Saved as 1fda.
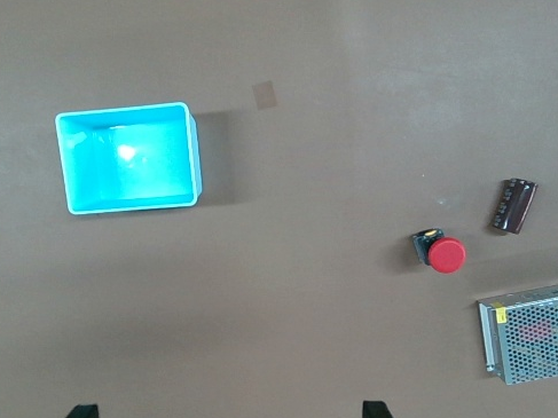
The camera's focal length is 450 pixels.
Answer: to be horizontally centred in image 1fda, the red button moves left.
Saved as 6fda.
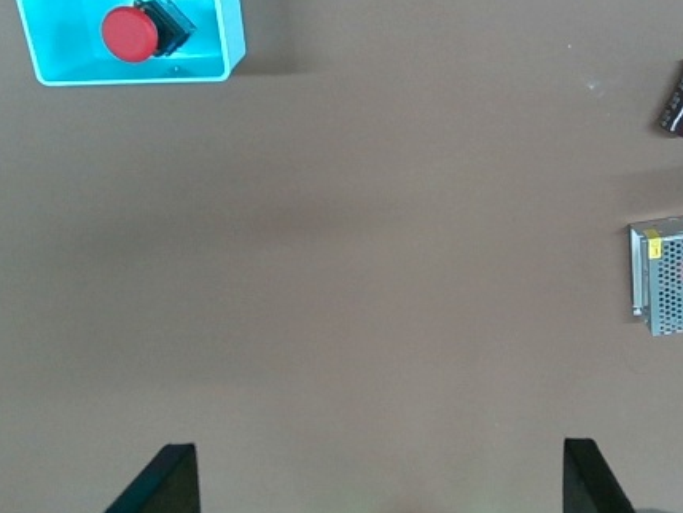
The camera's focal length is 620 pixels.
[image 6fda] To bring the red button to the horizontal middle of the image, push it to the right.
